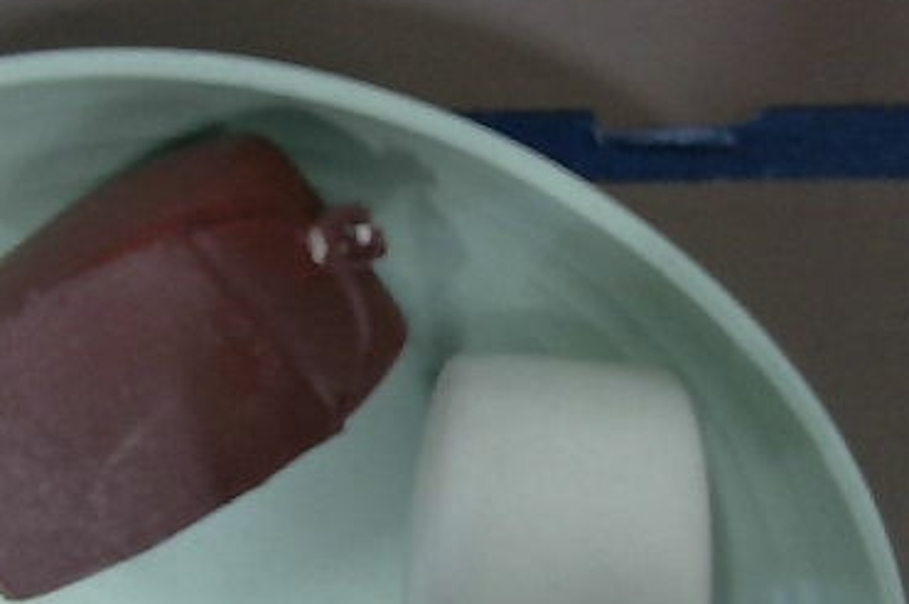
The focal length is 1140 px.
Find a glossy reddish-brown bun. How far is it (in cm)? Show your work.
Pixel: (131, 396)
Edges: (41, 232), (228, 503)
Apparent size = sqrt((228 - 41)**2 + (503 - 232)**2) = 329 px
Physical size ~ 3.8 cm
Distance from the camera = focal length * physical size / apparent size = 1140 * 3.8 / 329 = 13.2 cm
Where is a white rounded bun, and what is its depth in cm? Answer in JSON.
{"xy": [556, 529], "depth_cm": 13.3}
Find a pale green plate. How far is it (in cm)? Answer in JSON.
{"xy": [831, 592], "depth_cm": 15.6}
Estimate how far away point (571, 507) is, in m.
0.133
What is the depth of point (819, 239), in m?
0.157
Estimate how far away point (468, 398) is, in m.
0.141
